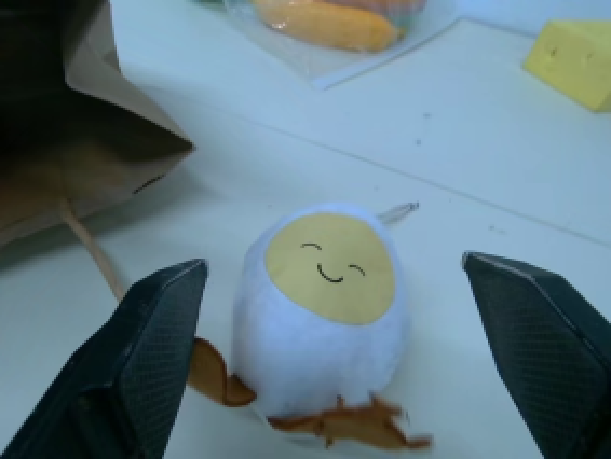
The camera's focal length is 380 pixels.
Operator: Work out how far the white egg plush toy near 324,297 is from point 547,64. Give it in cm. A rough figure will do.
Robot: About 42 centimeters.
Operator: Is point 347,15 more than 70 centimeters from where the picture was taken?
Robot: Nope.
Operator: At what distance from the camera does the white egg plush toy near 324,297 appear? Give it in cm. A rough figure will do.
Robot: About 12 centimeters.
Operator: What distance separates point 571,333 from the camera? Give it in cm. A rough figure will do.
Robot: About 6 centimeters.
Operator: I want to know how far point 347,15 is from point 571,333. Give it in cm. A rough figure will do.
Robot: About 38 centimeters.
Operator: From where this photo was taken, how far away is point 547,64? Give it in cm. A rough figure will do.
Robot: About 39 centimeters.
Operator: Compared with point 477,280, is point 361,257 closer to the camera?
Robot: Nope.
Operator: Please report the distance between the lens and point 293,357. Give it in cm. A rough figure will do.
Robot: About 11 centimeters.
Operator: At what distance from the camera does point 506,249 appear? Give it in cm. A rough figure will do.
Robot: About 21 centimeters.
